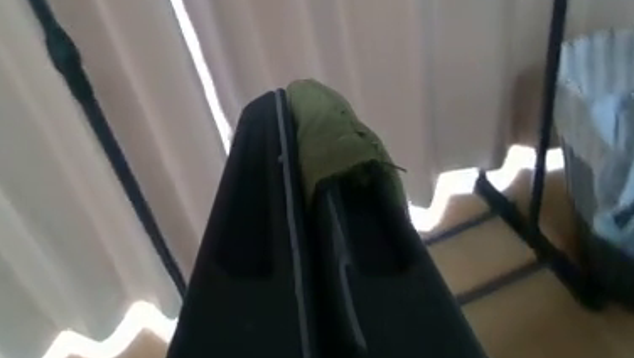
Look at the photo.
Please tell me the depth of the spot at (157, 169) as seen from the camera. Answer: 105.7 cm
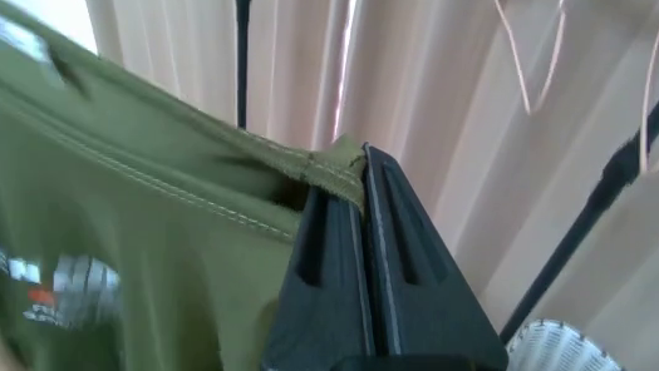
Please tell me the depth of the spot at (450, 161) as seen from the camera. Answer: 82.7 cm
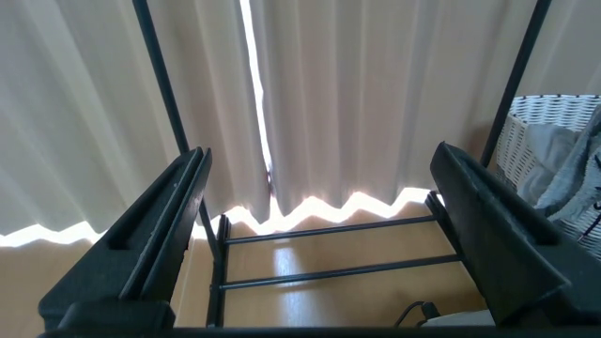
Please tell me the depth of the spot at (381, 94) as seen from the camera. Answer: 84.5 cm
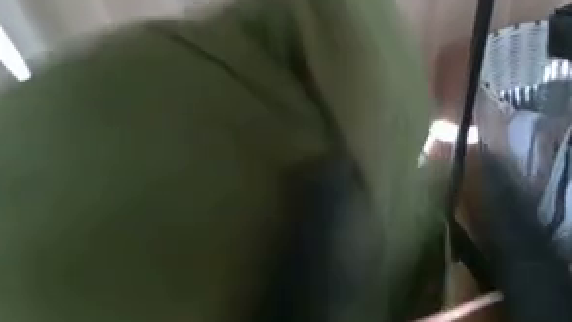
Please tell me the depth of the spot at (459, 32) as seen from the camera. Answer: 117.7 cm
